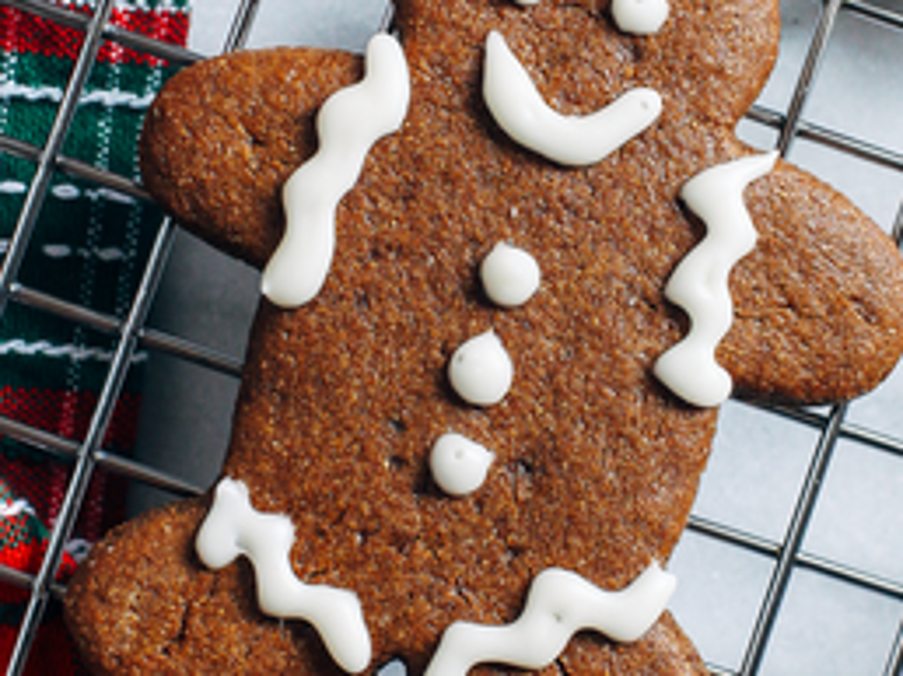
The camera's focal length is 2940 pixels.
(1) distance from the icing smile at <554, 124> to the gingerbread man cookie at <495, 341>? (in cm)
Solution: ~2.1 cm
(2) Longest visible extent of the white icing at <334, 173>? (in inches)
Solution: ~1.1 in
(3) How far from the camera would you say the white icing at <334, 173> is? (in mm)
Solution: ~277 mm
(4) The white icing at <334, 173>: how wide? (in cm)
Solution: ~0.5 cm
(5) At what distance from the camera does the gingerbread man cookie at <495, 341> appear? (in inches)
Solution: ~10.9 in
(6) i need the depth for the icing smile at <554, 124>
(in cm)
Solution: ~27.7 cm
